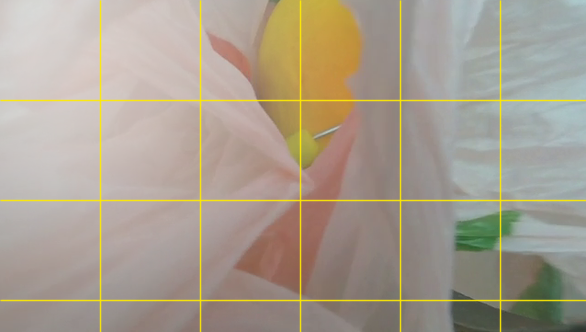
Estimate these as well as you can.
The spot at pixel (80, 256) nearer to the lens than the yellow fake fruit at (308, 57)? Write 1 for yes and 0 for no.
1
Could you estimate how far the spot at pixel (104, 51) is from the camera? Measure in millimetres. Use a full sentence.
The spot at pixel (104, 51) lies at roughly 189 mm from the camera.
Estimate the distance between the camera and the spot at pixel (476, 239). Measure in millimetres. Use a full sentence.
The image puts the spot at pixel (476, 239) at a depth of 237 mm.
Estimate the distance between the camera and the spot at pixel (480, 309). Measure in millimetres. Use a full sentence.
The depth of the spot at pixel (480, 309) is 80 mm.
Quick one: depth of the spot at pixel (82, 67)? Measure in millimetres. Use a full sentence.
From where the picture was taken, the spot at pixel (82, 67) is about 187 mm away.
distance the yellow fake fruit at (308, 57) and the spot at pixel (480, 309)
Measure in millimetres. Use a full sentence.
Going straight from the yellow fake fruit at (308, 57) to the spot at pixel (480, 309) covers 159 mm.
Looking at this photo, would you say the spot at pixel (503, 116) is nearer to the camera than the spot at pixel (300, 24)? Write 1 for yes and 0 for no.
0
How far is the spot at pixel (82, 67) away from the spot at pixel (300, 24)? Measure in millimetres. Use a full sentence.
In the real scene, the spot at pixel (82, 67) and the spot at pixel (300, 24) are separated by 113 mm, point to point.
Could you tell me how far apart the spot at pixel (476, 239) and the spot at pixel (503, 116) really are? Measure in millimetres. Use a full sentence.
From the spot at pixel (476, 239) to the spot at pixel (503, 116) it is 87 mm.
